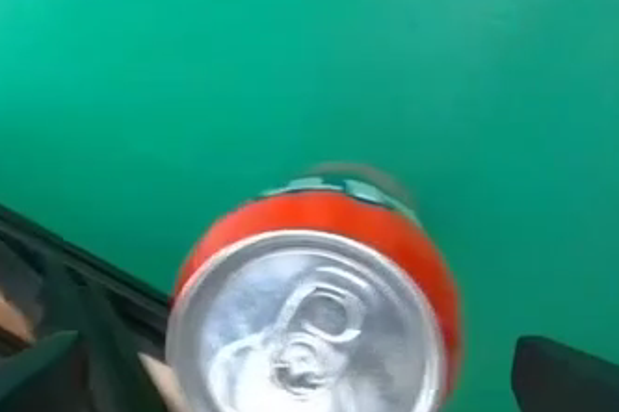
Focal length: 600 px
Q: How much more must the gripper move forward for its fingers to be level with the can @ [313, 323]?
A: 0.9 cm
